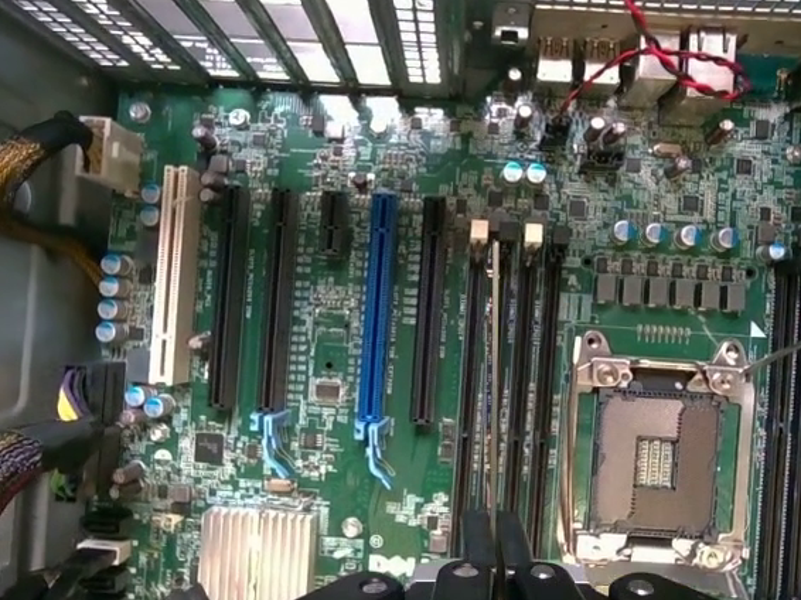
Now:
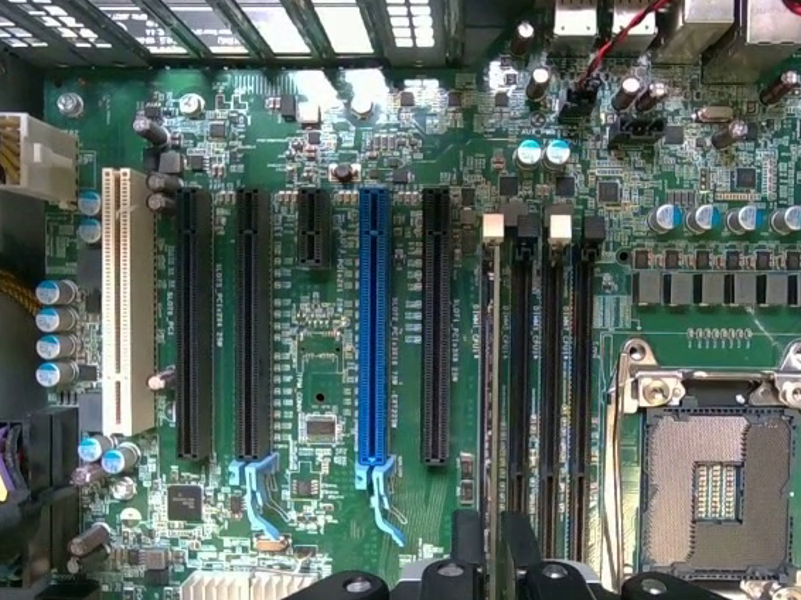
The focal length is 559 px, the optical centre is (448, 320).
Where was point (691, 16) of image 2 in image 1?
[644, 72]
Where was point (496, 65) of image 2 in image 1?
[490, 100]
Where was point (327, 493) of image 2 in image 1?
[329, 446]
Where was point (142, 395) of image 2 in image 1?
[182, 353]
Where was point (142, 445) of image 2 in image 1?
[177, 396]
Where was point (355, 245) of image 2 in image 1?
[366, 240]
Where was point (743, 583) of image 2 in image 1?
[674, 541]
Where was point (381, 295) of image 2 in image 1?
[385, 282]
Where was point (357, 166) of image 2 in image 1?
[371, 175]
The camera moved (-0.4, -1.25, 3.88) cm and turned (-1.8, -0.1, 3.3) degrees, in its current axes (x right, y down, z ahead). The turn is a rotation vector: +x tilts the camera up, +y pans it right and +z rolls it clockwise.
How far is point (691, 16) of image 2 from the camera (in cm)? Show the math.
In image 1: (644, 72)
Lens distortion: small
With the camera's turn undone = (644, 72) rotated by (1.8, 0.1, -3.3) degrees = (633, 39)
Disparity in x = 633 - 691 = -58 px
Pixels from centre = 633 - 448 = 185 px
Depth = (focal length · move right - pixels from centre · move ahead) / disparity = (559 · (-0.4) - 185 · 3.88) / (-58) = (-223.6 - 717.8) / (-58) = -941.4 / (-58) = 16.2 cm
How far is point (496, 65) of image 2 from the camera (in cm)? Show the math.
In image 1: (490, 100)
Lens distortion: small
With the camera's turn undone = (490, 100) rotated by (1.8, 0.1, -3.3) degrees = (478, 77)
Disparity in x = 478 - 496 = -18 px
Pixels from centre = 478 - 448 = 30 px
Depth = (focal length · move right - pixels from centre · move ahead) / disparity = (559 · (-0.4) - 30 · 3.88) / (-18) = (-223.6 - 116.4) / (-18) = -340 / (-18) = 18.9 cm
